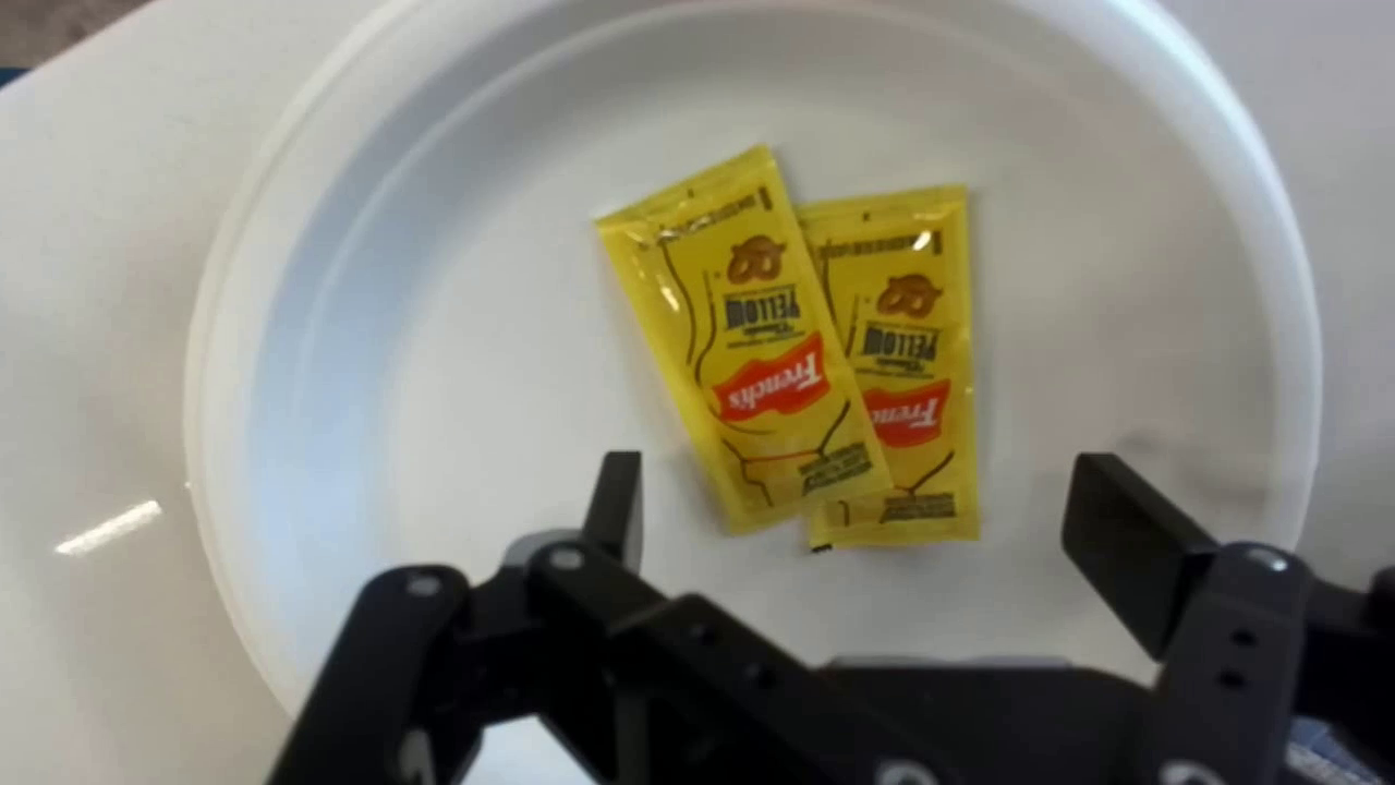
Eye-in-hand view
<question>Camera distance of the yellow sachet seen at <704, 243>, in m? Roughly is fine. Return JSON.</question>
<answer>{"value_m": 0.16}</answer>
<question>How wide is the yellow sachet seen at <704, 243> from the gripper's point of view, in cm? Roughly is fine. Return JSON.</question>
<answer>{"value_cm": 4}</answer>
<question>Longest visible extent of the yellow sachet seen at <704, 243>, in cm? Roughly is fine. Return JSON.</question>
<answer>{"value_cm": 7}</answer>
